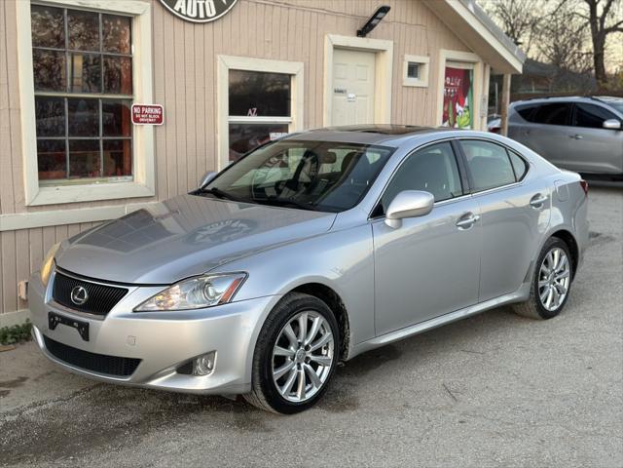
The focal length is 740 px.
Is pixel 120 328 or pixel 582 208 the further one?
pixel 582 208

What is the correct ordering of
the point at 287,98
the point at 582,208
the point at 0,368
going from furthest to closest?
the point at 287,98
the point at 582,208
the point at 0,368

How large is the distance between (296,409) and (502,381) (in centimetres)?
144

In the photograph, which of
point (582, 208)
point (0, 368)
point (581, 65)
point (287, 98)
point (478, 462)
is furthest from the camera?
point (581, 65)

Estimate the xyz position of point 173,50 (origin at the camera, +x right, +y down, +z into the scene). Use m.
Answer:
(-1.25, -1.66, 6.69)

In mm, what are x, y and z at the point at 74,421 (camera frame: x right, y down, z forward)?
(-1318, 1042, 4113)

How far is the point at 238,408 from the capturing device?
427 centimetres

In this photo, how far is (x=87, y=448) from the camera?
12.4ft

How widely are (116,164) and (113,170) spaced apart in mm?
61

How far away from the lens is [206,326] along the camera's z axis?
372 centimetres

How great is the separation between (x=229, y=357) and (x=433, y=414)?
1.26 metres

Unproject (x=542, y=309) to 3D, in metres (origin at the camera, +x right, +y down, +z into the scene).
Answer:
(1.87, 0.61, 6.00)

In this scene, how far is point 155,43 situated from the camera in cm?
655

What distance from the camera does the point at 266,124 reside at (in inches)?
306

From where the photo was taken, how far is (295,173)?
16.9ft

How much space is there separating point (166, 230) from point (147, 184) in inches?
89.3

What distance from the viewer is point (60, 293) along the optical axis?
420 cm

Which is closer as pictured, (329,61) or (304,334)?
(304,334)

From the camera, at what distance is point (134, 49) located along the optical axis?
645cm

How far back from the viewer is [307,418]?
413 cm

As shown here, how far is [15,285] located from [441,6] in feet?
19.7

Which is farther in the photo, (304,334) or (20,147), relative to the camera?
(20,147)

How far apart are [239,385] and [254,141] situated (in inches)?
166
